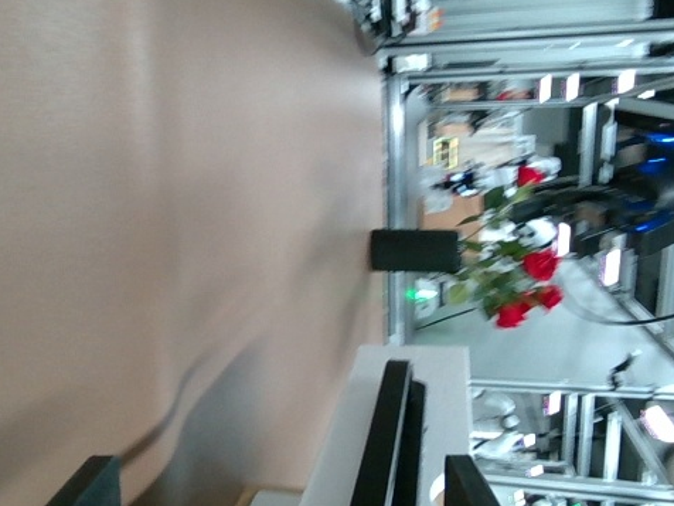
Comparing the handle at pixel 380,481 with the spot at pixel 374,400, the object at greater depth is the spot at pixel 374,400.
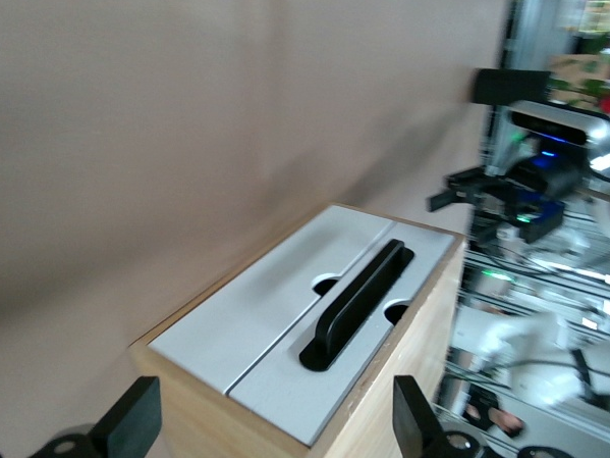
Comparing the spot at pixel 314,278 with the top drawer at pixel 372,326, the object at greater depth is the spot at pixel 314,278.
